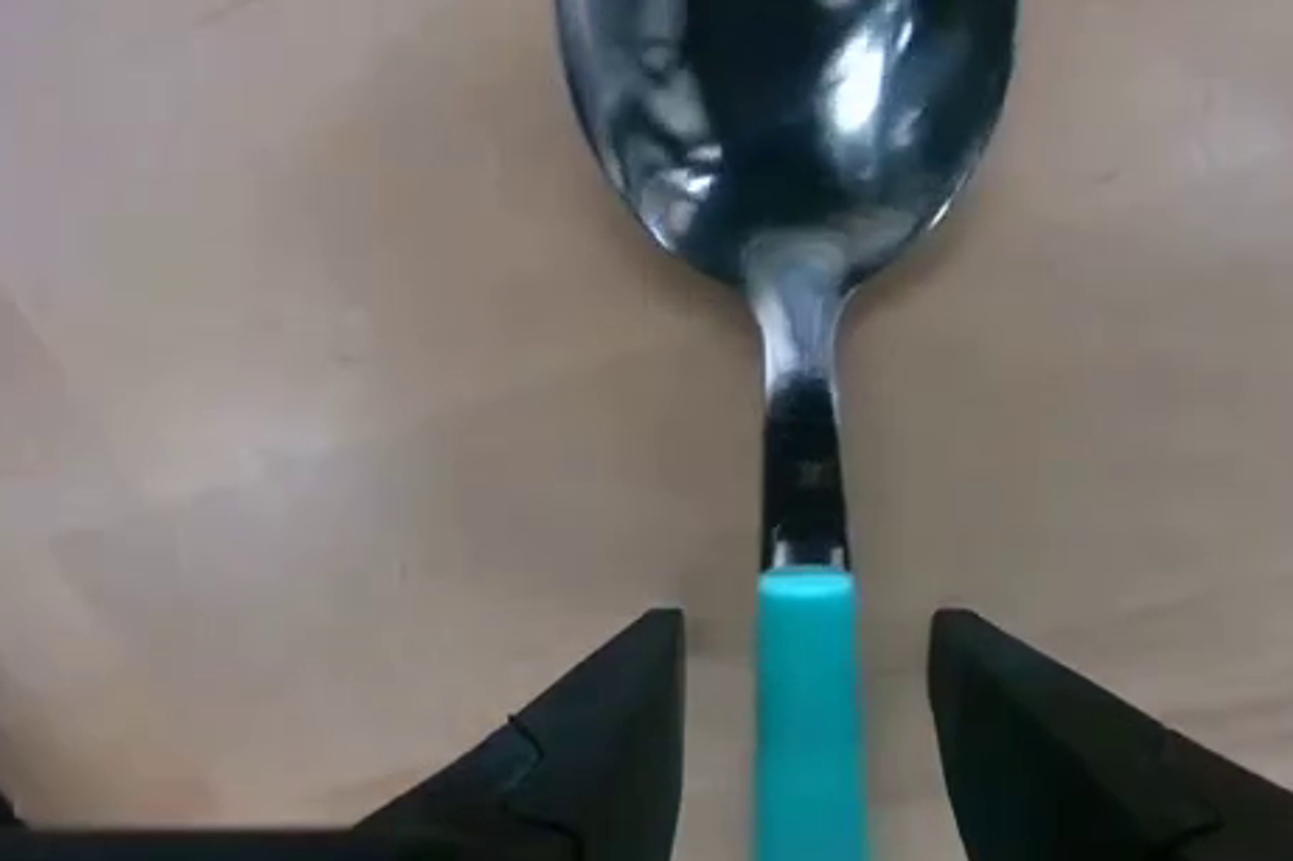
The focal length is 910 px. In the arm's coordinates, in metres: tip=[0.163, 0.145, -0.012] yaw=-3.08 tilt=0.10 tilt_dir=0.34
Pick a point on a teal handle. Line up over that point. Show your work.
Teal handle: pixel (797, 800)
Where the gripper would land: (822, 660)
Gap right in the picture ≈ -0.002 m
Gap up in the picture ≈ -0.006 m
Picture right, in the arm's axes = (cos(yaw), sin(yaw)) = (cos(-3.08), sin(-3.08)) = (-0.998, -0.062)
Picture up, in the arm's axes = (-sin(yaw), cos(yaw)) = (0.062, -0.998)
Move = gap right × picture right + gap up × picture up = -0.002 × (-0.998, -0.062) + (-0.006) × (0.062, -0.998) = (0.002, 0.006) m
New position = tip + move = (0.163, 0.145) + (0.002, 0.006) = (0.165, 0.151) m
Length of the move = √(0.002² + 0.006²) = 0.006 m
Lined up before moving (within 0.02 m)? 0.006 < 0.02, so yes
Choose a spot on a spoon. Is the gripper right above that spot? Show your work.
Spoon: pixel (783, 105)
Where the gripper would land: (822, 660)
Gap right in the picture ≈ -0.005 m
Gap up in the picture ≈ 0.060 m
Picture right, in the arm's axes = (cos(yaw), sin(yaw)) = (cos(-3.08), sin(-3.08)) = (-0.998, -0.062)
Picture up, in the arm's axes = (-sin(yaw), cos(yaw)) = (0.062, -0.998)
Move = gap right × picture right + gap up × picture up = -0.005 × (-0.998, -0.062) + 0.060 × (0.062, -0.998) = (0.009, -0.060) m
New position = tip + move = (0.163, 0.145) + (0.009, -0.060) = (0.172, 0.085) m
Length of the move = √(0.009² + (-0.060)²) = 0.061 m
Lined up (within 0.02 m)? 0.061 ≥ 0.02, so no
